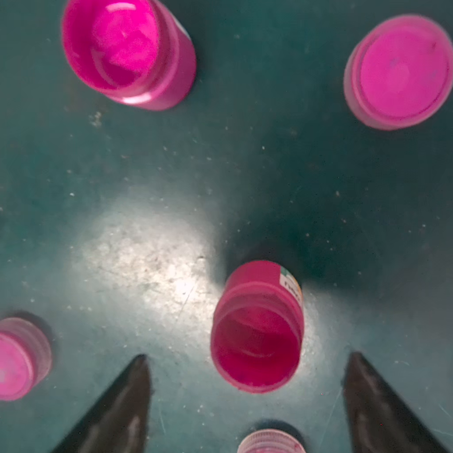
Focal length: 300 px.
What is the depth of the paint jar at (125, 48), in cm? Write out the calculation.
Real size ≈ 3.1 cm
Edge pixels: (97, 90), (158, 1)
Size in pixels = √((158 - 97)² + (90 - 1)²) = 108 px
Distance = focal length × real size / size in pixels = 300 × 3.1 / 108 = 8.6 cm
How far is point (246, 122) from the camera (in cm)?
11.9
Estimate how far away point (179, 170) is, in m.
0.12
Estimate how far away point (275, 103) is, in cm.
11.6
